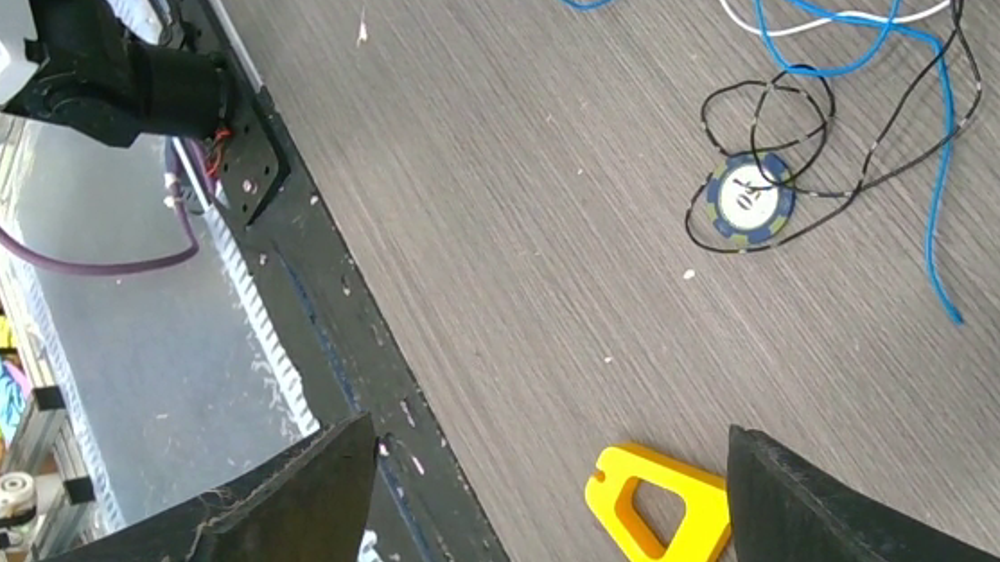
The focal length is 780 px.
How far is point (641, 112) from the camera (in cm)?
36.5
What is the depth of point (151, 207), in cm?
67.9
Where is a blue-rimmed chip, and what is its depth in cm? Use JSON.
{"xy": [751, 205], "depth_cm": 33.1}
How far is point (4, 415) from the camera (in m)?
2.53
